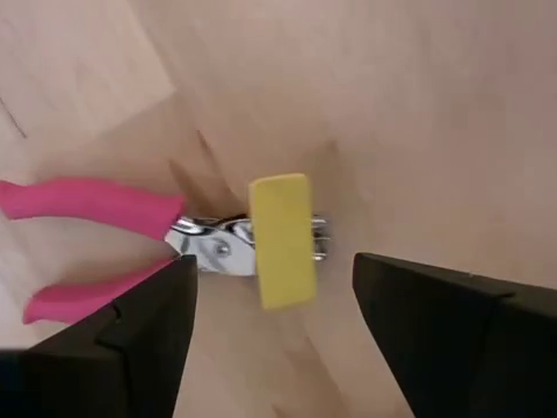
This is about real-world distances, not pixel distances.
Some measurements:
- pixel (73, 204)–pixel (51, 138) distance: 3.1 centimeters
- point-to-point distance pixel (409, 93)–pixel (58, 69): 13.6 centimeters
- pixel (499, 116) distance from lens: 15.3 centimeters
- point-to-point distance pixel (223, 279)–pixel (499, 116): 12.9 centimeters
